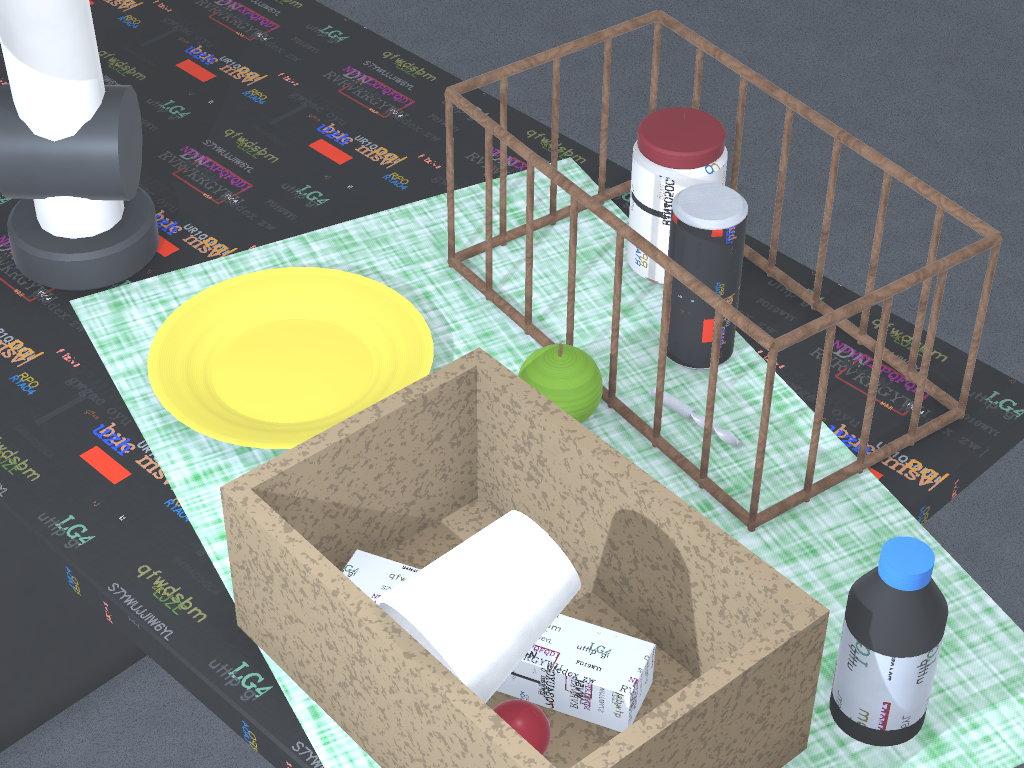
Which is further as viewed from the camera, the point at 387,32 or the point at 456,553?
the point at 387,32

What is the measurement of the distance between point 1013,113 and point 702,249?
2.255 m

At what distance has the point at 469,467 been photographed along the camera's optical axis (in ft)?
4.151

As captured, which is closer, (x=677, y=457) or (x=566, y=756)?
(x=566, y=756)

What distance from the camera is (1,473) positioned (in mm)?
1311

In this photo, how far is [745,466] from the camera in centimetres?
132.0

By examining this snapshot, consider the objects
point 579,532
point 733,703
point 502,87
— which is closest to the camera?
point 733,703

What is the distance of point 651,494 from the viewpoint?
1.125m

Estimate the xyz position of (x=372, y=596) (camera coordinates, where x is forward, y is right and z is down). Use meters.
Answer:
(1.172, -0.085, 0.130)

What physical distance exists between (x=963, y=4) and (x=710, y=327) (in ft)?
8.350

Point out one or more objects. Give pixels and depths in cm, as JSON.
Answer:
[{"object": "plate", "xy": [286, 354], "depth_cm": 140.2}, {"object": "bottle", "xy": [889, 646], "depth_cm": 108.0}]

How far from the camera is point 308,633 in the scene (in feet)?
3.672

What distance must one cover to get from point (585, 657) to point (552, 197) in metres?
0.490

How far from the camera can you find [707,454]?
1.282 metres

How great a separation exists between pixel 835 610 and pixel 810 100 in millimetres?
2337

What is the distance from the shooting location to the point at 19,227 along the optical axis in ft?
4.816

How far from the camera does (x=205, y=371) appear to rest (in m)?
1.384

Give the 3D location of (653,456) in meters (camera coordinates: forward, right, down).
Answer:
(1.327, 0.098, 0.050)
